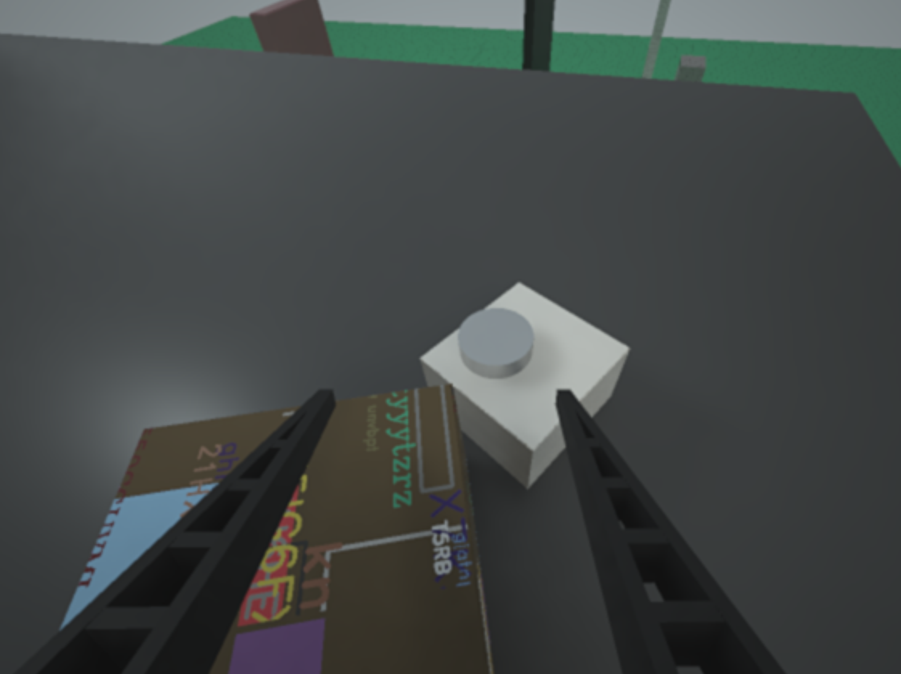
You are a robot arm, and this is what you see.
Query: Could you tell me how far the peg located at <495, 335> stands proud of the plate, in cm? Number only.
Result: 1.0
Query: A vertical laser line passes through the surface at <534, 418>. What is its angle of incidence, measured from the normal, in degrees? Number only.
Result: 0
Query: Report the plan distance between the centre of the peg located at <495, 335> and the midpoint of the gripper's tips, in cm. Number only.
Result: 5.3
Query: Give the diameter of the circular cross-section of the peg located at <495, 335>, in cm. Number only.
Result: 3.3
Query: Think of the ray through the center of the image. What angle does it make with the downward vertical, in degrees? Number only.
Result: 41
